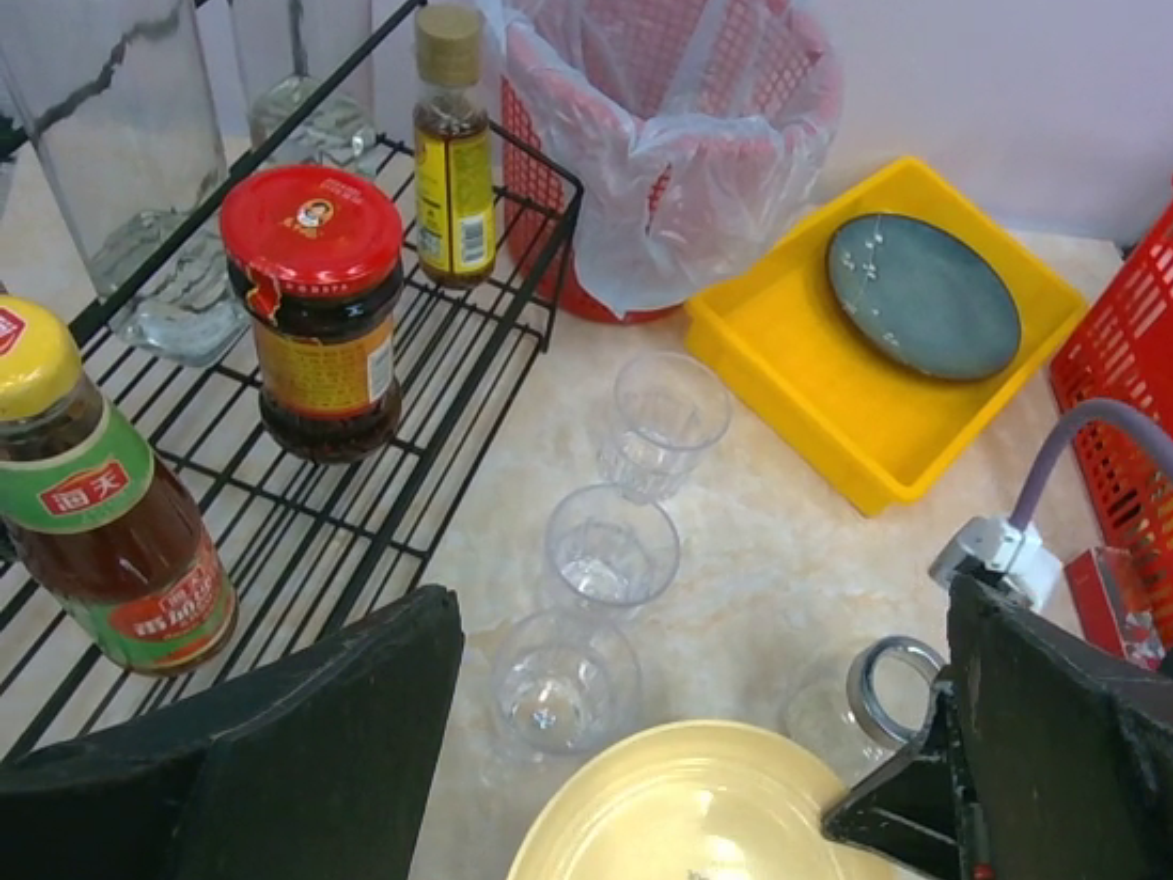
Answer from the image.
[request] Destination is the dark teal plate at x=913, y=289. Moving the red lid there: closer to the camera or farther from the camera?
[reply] Farther.
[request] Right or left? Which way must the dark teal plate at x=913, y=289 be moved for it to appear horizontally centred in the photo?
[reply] Left.
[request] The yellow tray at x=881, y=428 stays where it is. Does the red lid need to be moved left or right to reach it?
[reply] Right.
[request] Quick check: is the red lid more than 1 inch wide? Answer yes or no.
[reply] Yes.
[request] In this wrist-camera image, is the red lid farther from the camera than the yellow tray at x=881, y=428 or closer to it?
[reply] Closer.
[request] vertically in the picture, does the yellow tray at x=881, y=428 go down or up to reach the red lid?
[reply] Up.
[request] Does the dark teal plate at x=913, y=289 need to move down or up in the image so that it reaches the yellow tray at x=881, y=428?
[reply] Down.
